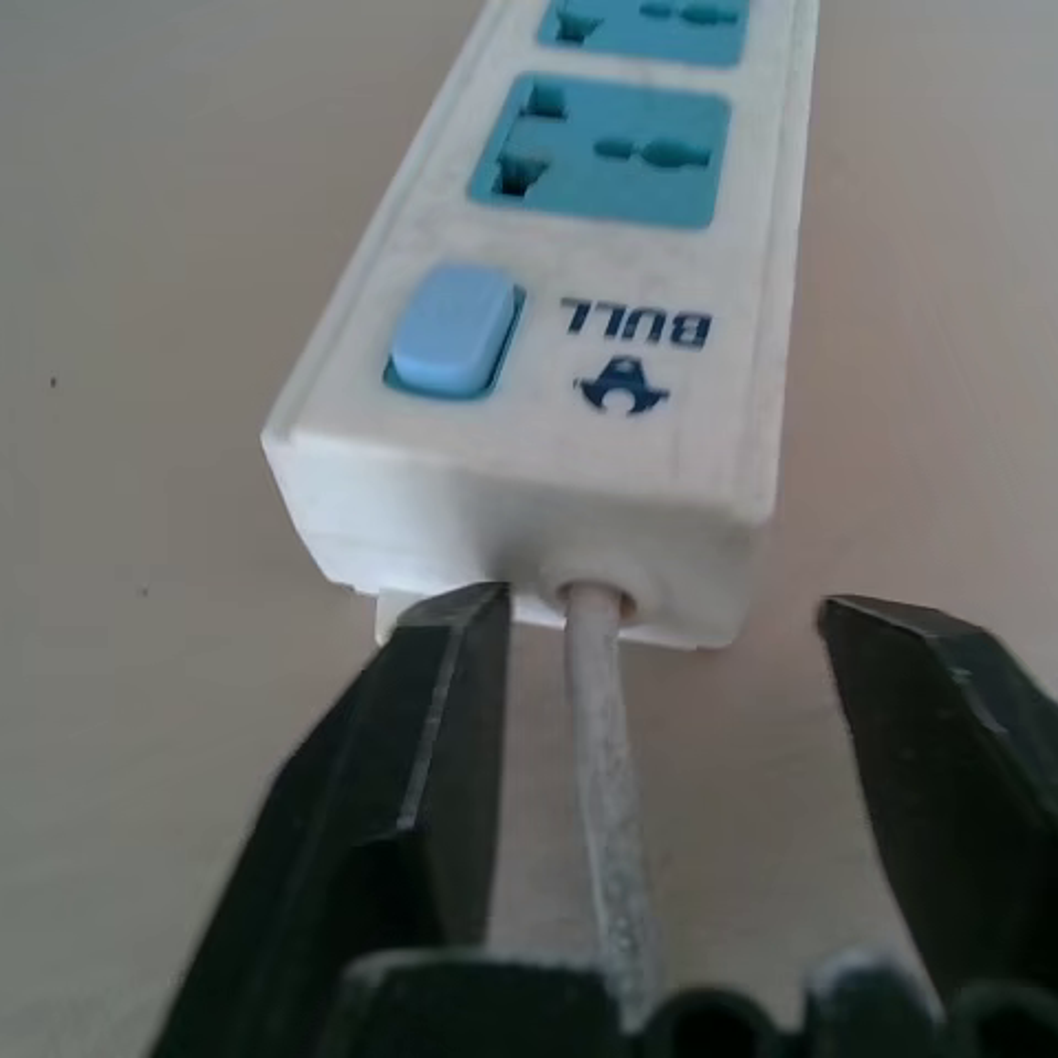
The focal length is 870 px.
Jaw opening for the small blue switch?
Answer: 1.2 cm.
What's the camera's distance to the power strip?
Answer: 10.2 cm.
